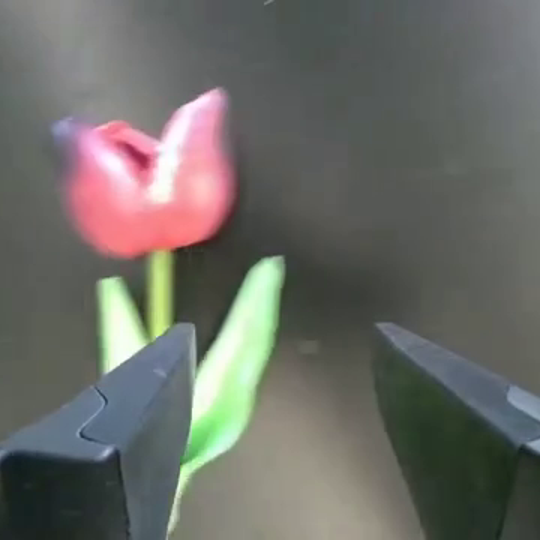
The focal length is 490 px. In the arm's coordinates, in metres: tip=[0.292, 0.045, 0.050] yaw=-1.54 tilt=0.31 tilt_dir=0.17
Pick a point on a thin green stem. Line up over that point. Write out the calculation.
Thin green stem: at (167, 279)
Going straight down, the gripper lands at: (287, 309)
Error right in the picture ≈ -0.040 m
Error up in the picture ≈ 0.010 m
Picture right, in the arm's axes = (cos(yaw), sin(yaw)) = (cos(-1.54), sin(-1.54)) = (0.031, -1.000)
Picture up, in the arm's axes = (-sin(yaw), cos(yaw)) = (1.000, 0.031)
Move = error right · picture right + error up · picture up = -0.040 · (0.031, -1.000) + 0.010 · (1.000, 0.031) = (0.009, 0.040) m
Target = tip + move = (0.292, 0.045) + (0.009, 0.040) = (0.301, 0.085) m
Distance to move = √(0.009² + 0.040²) = 0.041 m
Already lined up (within 0.02 m)? 0.041 ≥ 0.02, so no
